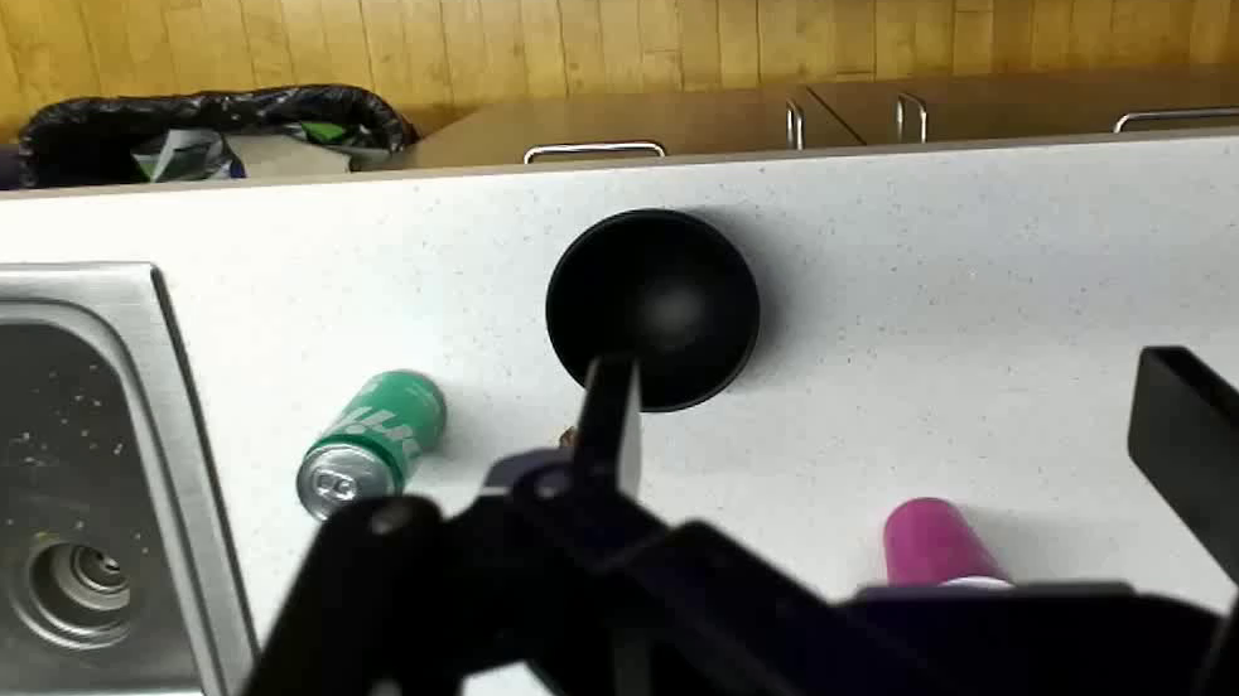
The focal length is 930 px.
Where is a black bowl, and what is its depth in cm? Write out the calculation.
Pixel: (651, 284)
Edges: (556, 267), (751, 347)
Size in the image = √((751 - 556)² + (347 - 267)²) = 211 px
Physical size ≈ 12.3 cm
Depth = focal length × physical size / size in the image = 930 × 12.3 / 211 = 54.2 cm
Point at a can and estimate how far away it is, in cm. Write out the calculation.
Pixel: (360, 460)
Edges: (314, 515), (431, 382)
Size in the image = √((431 - 314)² + (515 - 382)²) = 177 px
Physical size ≈ 10.6 cm
Depth = focal length × physical size / size in the image = 930 × 10.6 / 177 = 55.7 cm
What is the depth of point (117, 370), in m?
0.590
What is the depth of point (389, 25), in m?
1.379
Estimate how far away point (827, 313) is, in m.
0.593
